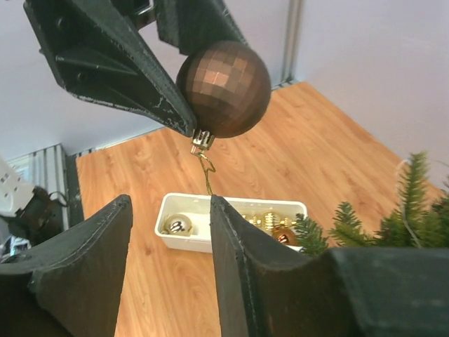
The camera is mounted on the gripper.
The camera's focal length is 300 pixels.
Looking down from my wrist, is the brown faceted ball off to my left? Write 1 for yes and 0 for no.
0

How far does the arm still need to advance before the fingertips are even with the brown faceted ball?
~32 mm

